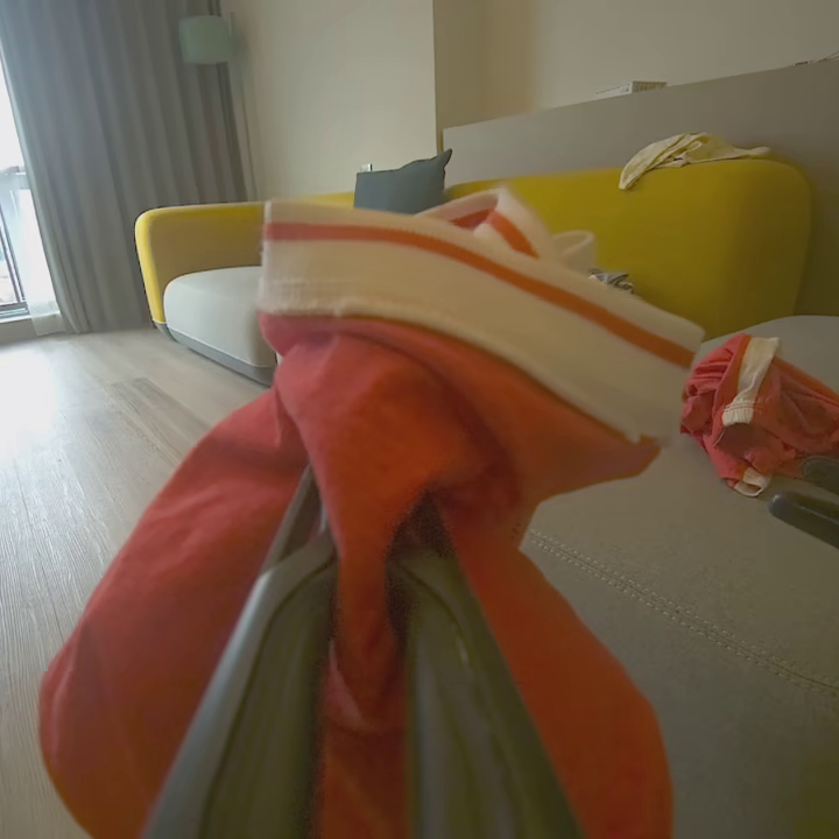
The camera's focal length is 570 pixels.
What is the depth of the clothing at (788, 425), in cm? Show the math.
Real size ≈ 12.1 cm
Opposite edges: (737, 489), (822, 385)
Size in the image = √((822 - 737)² + (489 - 385)²) = 134 px
Depth = focal length × real size / size in the image = 570 × 12.1 / 134 = 51.5 cm
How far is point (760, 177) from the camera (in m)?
1.141
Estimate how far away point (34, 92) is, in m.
2.698
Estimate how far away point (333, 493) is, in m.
0.084
